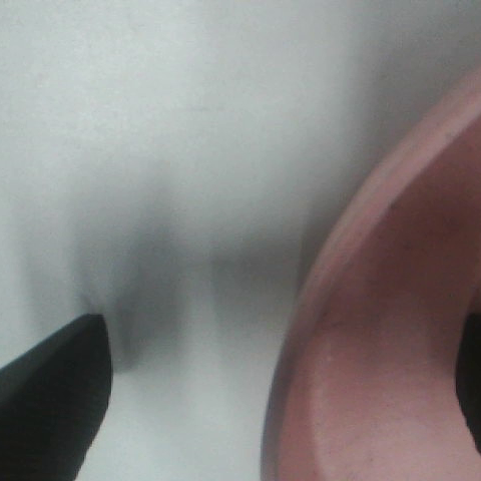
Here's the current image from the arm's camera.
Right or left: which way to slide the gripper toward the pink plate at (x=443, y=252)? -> Hmm, right.
